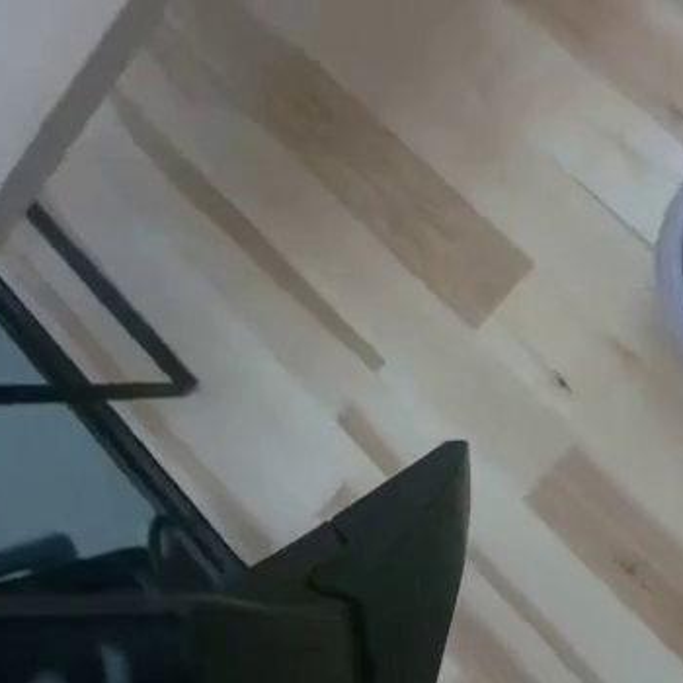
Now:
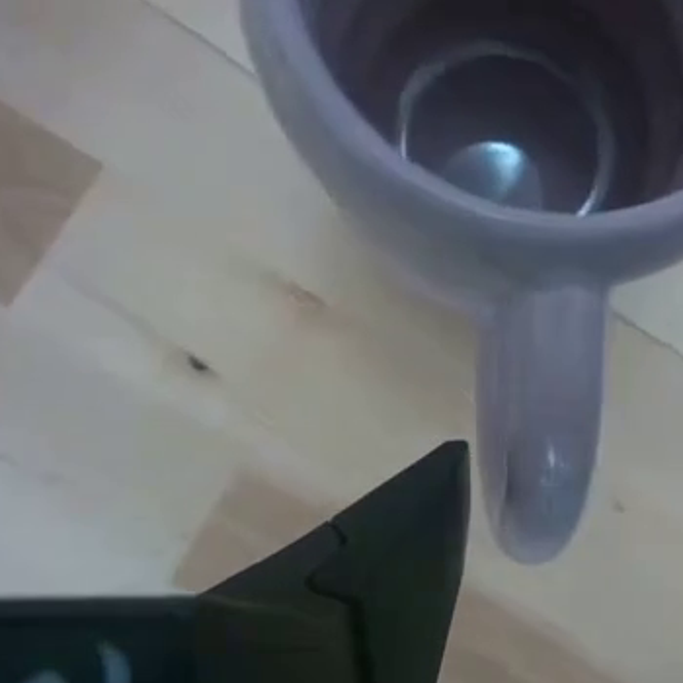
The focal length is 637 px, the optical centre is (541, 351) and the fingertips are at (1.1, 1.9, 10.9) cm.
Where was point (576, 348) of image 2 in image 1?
out of view
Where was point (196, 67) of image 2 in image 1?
[595, 218]
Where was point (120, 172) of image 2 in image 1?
[543, 269]
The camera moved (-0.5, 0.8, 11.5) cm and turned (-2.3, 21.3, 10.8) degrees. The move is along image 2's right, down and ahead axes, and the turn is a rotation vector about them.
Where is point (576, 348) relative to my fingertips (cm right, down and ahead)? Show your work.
In image 1: out of view, so can't triangulate
Depth ≈ 9.1 cm
Right of the camera = (x - centre x) × depth / focal length = (576 - 541) × 9.1 / 637 = 0.5 cm
Down from the camera = (y - centre y) × depth / focal length = (348 - 351) × 9.1 / 637 = 0.0 cm
From the fingertips = (right, down, depth) - fingertips = (0.5, 0.0, 9.1) - (1.1, 1.9, 10.9) = (-0.6, -1.9, -1.8) cm
Would closing now pinch that exact spot? no
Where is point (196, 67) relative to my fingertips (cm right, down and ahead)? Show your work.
In image 1: (595, 218)
Lens distortion: small
Without the rotation = (595, 218) rotated by (2.3, -21.3, -10.8) degrees = (323, 199)
Shift in y = 199 - 67 = 132 px
Pixels from centre = 199 - 351 = -152 px
Depth = (focal length × move down - pixels from centre × move ahead) / shift = (637 × 0.8 - (-152) × 11.5) / 132 = (509.6 - (-1748)) / 132 = 2257.6 / 132 = 17.1 cm
Right of the camera ≈ -9.4 cm
Down from the camera ≈ -7.7 cm
From the fingertips = (right, down, depth) - fingertips = (-9.4, -7.7, 17.1) - (1.1, 1.9, 10.9) = (-10.5, -9.6, 6.2) cm
Would closing now pinch that exact spot? no
